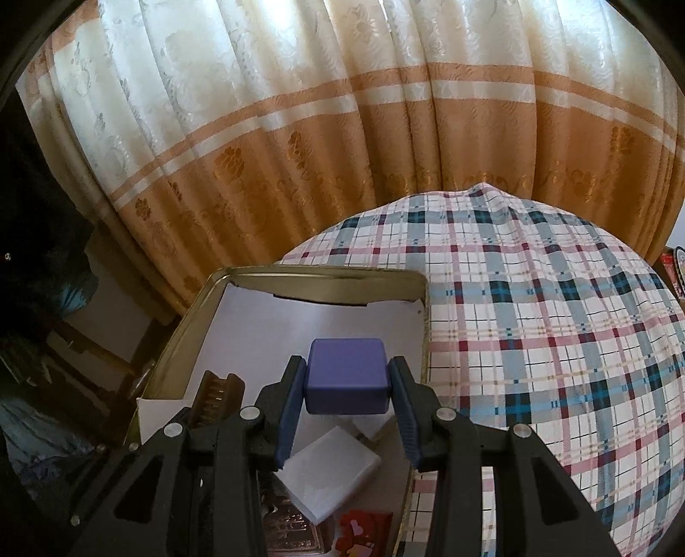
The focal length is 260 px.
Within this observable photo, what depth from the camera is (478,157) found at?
1.253 ft

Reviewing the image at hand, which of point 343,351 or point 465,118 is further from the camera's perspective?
point 465,118

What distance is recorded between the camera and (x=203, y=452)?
2.44 inches

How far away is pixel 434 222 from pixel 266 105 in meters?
0.364

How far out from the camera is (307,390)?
106 millimetres

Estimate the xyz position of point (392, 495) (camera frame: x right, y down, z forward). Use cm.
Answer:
(2.8, 11.8, 12.1)

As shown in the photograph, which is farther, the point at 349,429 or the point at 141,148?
the point at 141,148

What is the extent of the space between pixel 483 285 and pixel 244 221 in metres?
0.570

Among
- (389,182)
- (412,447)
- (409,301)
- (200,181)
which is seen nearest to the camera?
(412,447)

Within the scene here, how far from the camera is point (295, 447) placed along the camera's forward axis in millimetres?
157

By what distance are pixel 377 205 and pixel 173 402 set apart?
1.684ft

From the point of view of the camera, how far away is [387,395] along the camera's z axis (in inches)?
4.20

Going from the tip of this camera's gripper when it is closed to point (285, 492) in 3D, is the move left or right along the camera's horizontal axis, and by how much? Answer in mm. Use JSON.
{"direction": "left", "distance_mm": 33}

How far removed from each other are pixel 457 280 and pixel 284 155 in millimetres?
400

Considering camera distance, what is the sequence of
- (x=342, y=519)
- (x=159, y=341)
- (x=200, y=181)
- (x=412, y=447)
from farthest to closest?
(x=159, y=341), (x=200, y=181), (x=342, y=519), (x=412, y=447)

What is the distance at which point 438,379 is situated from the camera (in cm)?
17.9

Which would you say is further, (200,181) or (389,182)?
(200,181)

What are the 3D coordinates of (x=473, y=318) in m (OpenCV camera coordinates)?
(0.107, 0.020, 0.202)

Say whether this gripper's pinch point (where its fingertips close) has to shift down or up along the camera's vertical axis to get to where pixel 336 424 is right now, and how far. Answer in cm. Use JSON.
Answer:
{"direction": "down", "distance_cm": 4.9}

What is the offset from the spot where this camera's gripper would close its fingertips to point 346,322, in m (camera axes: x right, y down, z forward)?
(0.000, -0.014, 0.090)

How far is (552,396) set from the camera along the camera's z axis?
0.458 feet

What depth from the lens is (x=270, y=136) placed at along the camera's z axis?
42.0 centimetres

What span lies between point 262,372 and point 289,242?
570 mm

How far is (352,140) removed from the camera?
422 mm

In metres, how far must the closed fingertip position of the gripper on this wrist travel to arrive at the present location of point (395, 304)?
0.097

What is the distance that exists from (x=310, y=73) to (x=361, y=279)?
0.428 metres

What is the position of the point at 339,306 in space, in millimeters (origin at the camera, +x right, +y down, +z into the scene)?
(-5, 10, 232)
